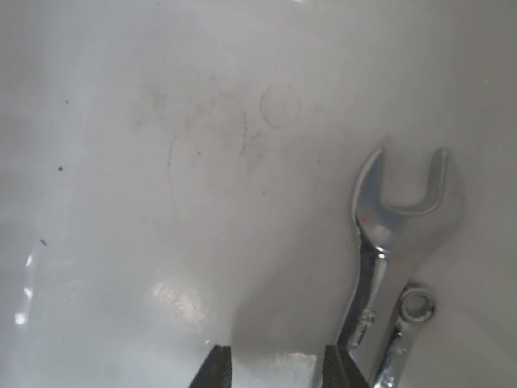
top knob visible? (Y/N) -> N
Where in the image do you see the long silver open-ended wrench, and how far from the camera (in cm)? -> (399, 235), 9.8 centimeters
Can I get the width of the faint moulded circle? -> Looks like 1.2 centimeters.
